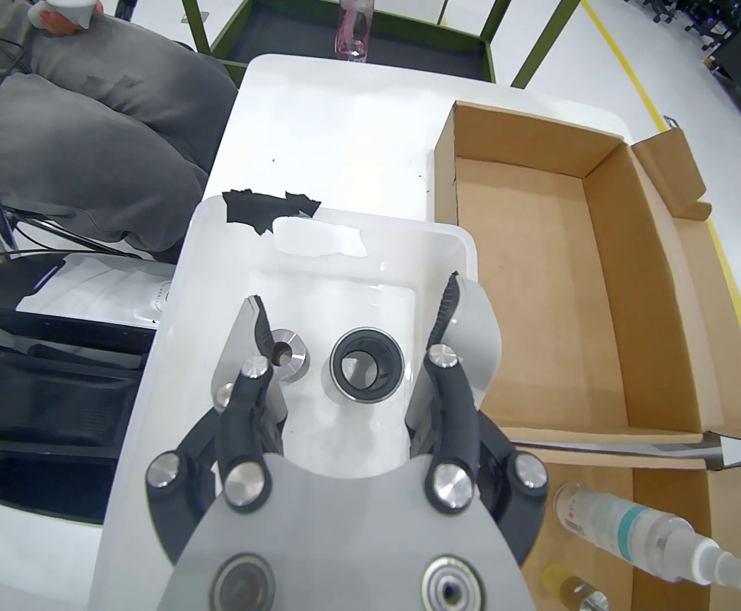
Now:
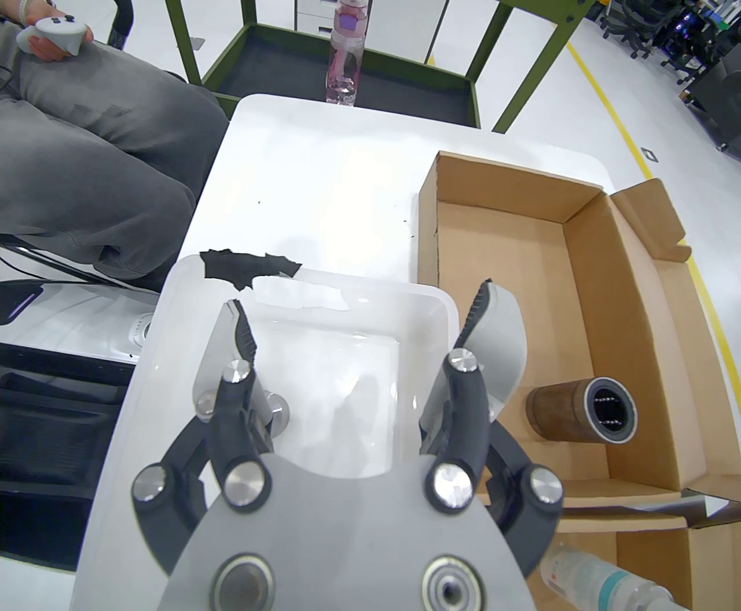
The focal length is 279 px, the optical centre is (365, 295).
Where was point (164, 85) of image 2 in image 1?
[174, 55]
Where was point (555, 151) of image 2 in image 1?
[574, 106]
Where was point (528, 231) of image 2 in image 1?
[547, 185]
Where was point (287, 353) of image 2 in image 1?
[306, 303]
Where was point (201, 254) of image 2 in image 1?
[223, 195]
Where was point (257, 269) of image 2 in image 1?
[278, 209]
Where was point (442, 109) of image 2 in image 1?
[455, 71]
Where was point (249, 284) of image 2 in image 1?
[269, 228]
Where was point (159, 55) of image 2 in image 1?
[167, 28]
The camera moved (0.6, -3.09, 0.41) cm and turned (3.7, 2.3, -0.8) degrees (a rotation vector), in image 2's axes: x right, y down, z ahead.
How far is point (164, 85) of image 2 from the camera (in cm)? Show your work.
Match in image 1: (174, 55)
Lens distortion: too large to triangulate
Estimated depth ≈ 45.2 cm
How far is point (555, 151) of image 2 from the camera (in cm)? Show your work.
Match in image 1: (574, 106)
Lens distortion: too large to triangulate
Estimated depth ≈ 43.9 cm
